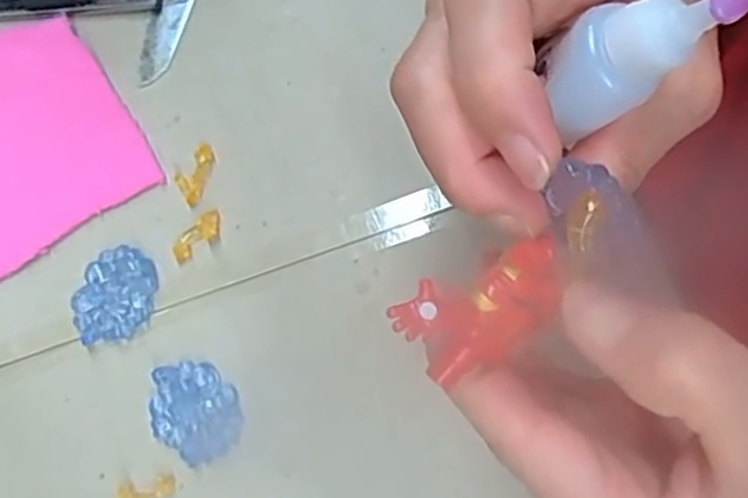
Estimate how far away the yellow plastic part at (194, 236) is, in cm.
30.6
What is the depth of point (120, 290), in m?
0.300
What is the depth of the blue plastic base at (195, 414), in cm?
28.9
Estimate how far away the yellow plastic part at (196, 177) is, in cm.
31.3
